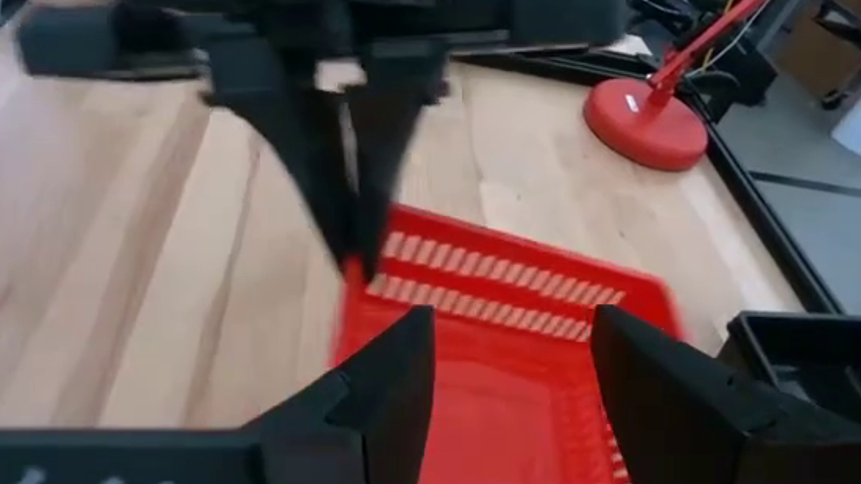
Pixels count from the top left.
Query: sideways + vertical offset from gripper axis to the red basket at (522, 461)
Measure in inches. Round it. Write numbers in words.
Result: one inch right, six inches down
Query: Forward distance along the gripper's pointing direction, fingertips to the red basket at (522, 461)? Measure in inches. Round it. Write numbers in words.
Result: five inches
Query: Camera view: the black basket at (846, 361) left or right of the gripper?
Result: right
